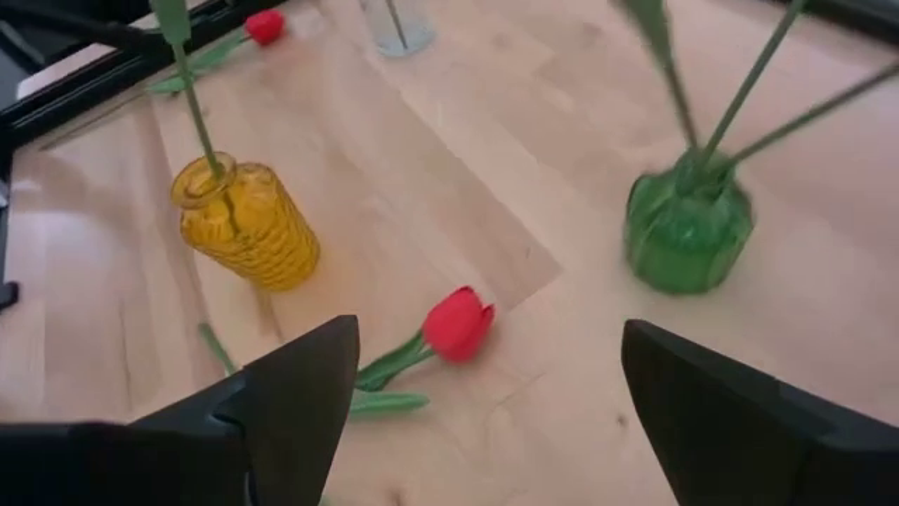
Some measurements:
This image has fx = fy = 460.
Any idea how wide the red tulip near <460, 318> is, in cm? Reply in plain English.
=> 3.5 centimeters, roughly.
So how far is the red tulip near <460, 318> from the green vase near <688, 226>, in cm? Reply in plain English.
=> Straight line: 13.6 centimeters.
